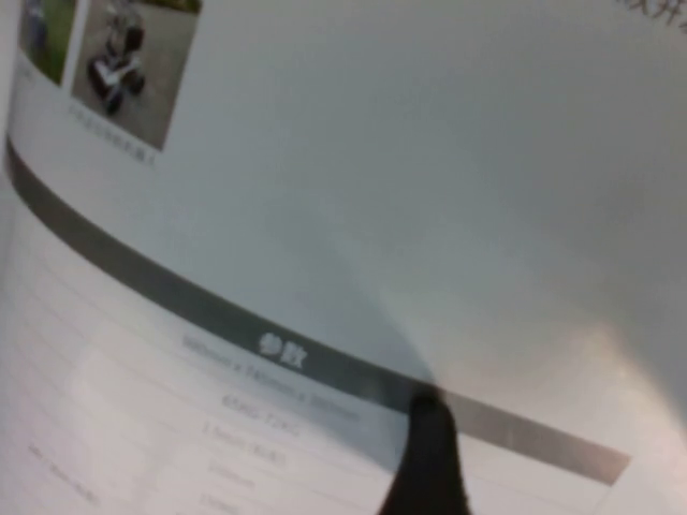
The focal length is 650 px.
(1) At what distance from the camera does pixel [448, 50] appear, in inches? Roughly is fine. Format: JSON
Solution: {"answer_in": 4}
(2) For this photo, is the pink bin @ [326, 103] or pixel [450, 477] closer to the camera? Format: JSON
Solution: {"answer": null}
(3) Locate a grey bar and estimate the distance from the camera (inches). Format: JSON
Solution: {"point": [214, 315], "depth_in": 5}
